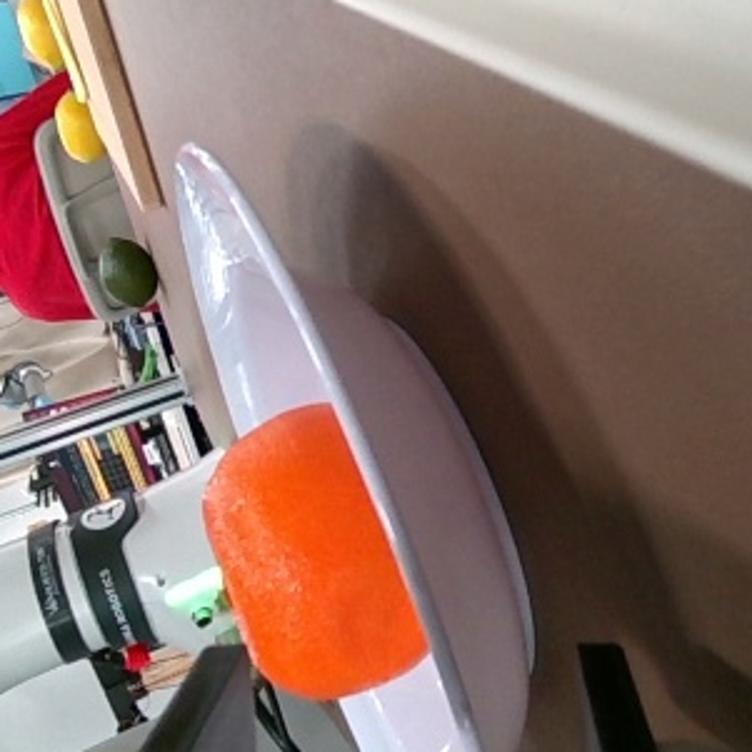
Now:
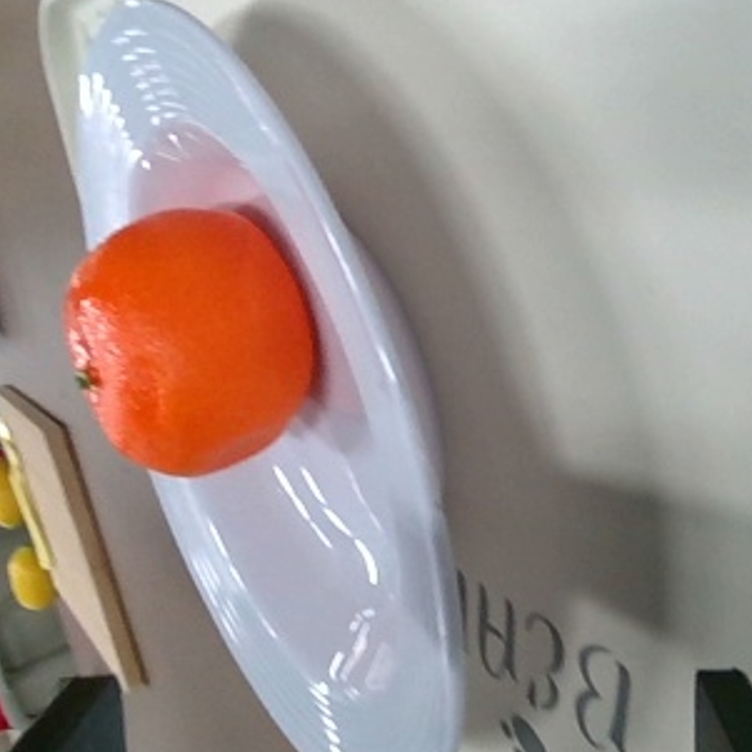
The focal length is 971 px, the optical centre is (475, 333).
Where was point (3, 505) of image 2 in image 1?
[43, 39]
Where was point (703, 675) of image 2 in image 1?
on the gripper
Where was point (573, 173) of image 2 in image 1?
out of view
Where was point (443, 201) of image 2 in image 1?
out of view
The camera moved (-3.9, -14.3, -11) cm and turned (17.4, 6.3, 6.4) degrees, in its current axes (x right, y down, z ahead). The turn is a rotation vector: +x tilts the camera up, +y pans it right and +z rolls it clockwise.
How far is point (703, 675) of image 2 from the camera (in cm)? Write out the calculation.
Match in image 1: it moves with the camera, so can't triangulate
Depth by eye ≈ 14.4 cm
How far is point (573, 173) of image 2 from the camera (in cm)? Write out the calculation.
Match in image 1: out of view, so can't triangulate
Depth by eye ≈ 16.8 cm
